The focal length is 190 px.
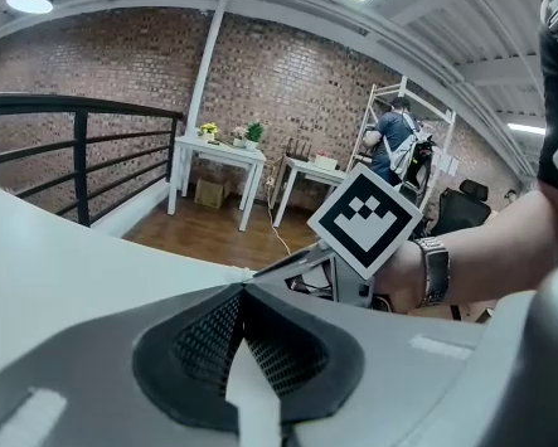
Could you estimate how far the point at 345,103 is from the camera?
2.242m

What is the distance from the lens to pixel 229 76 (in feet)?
6.155

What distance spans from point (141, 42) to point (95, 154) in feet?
6.044

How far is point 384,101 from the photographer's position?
86.40 inches

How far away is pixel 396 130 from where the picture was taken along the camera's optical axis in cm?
130.8

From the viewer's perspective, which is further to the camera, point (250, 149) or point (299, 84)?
point (299, 84)

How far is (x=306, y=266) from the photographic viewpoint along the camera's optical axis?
0.181 m

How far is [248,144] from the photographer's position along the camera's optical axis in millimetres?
1729

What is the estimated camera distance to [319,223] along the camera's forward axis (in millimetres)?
162

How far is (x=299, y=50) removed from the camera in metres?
1.846

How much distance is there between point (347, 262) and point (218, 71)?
2.646 metres

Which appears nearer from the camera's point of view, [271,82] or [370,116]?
[271,82]

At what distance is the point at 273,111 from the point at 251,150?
0.839 m

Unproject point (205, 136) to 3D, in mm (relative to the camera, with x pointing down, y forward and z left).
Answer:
(-852, 1649, 706)

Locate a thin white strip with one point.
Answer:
[257, 409]

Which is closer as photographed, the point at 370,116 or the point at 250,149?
the point at 250,149

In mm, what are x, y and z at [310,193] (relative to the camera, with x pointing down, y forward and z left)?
(-433, 2774, -464)

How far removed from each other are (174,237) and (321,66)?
8.716ft
